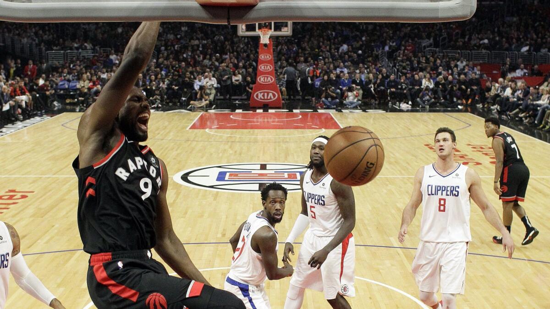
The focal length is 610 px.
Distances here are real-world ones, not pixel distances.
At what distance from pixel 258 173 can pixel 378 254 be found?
4.56 metres

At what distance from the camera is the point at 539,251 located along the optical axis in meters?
7.15

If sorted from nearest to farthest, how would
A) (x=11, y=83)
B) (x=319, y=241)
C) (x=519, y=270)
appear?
1. (x=319, y=241)
2. (x=519, y=270)
3. (x=11, y=83)

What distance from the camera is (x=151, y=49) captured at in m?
2.68

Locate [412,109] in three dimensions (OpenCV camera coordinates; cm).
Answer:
(509, -166, 2250)

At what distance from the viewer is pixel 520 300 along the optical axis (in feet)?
18.7

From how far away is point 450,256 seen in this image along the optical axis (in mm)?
4961

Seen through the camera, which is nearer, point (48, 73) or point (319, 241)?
point (319, 241)

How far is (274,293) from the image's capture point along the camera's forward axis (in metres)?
5.87

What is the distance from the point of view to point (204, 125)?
18.0m

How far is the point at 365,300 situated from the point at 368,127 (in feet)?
40.2

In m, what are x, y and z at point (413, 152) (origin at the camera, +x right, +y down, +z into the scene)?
(3.10, -0.05, 13.64)

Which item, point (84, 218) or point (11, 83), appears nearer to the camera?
point (84, 218)

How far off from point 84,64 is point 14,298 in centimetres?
2277

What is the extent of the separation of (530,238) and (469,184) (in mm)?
2704

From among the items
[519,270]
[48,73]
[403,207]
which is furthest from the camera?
[48,73]

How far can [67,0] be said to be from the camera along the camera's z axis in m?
3.30

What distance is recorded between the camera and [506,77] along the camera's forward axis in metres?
23.0

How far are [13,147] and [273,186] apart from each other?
11503 millimetres

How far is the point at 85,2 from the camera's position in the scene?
331cm

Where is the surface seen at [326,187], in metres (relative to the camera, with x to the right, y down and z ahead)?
(0.41, 0.26, 4.85)

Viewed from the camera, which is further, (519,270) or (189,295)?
(519,270)

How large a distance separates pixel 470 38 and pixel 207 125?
1846 cm
